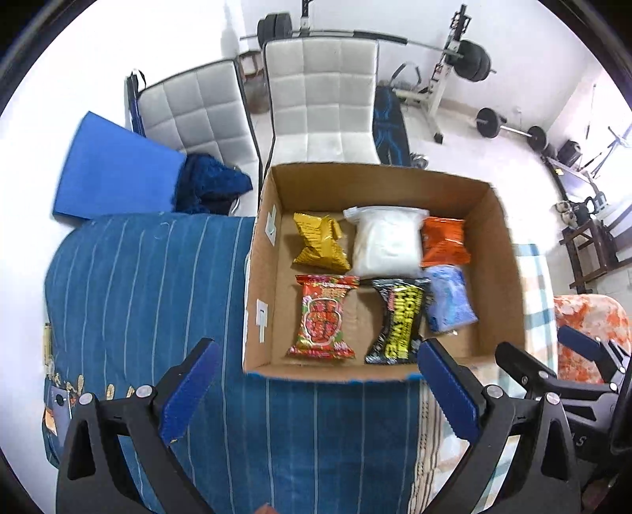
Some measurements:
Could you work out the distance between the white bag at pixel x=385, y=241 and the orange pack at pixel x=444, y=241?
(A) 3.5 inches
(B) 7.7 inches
(A)
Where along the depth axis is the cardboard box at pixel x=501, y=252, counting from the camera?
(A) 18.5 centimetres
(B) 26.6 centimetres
(B)
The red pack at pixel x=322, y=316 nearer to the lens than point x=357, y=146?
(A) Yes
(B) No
(A)
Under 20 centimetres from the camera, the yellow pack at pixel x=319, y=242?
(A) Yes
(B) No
(B)
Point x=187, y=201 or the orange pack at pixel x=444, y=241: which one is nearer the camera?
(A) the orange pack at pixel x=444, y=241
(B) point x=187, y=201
(A)
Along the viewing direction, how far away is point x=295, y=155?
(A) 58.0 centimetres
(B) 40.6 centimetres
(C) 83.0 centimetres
(C)
